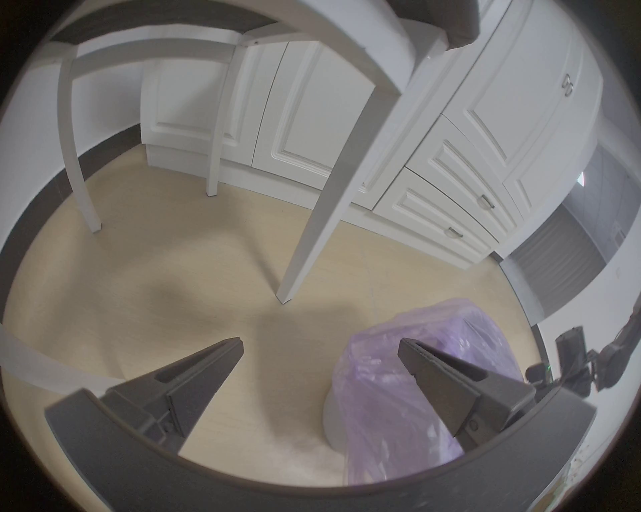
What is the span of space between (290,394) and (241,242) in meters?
0.328

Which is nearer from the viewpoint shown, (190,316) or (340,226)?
(190,316)

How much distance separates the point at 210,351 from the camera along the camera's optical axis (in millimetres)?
68

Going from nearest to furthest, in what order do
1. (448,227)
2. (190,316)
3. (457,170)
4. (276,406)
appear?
(276,406) → (190,316) → (457,170) → (448,227)

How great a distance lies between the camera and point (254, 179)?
1.579ft

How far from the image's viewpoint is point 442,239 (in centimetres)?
65.1

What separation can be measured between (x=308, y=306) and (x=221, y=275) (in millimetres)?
188

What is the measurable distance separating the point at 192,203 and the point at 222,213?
98 millimetres

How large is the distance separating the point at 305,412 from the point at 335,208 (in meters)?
0.310

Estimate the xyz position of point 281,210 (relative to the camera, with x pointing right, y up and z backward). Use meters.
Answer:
(-0.118, 0.142, -0.514)

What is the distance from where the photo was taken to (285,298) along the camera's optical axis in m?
0.309

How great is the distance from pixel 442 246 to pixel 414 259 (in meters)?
0.187

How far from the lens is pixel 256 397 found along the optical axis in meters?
0.210

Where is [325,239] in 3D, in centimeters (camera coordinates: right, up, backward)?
(0.7, 2.1, -21.7)

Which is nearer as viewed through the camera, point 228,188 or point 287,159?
point 287,159

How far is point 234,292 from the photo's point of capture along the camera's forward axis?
0.999 feet

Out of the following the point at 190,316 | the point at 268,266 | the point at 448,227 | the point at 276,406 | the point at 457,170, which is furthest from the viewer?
the point at 448,227

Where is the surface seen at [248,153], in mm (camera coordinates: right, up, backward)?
(-198, 284, -411)

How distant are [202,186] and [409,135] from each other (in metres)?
0.609

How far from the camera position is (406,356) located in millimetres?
83

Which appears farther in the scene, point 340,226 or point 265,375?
point 340,226

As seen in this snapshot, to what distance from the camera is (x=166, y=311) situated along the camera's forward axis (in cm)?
22.7

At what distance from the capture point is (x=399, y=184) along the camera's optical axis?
48.0cm
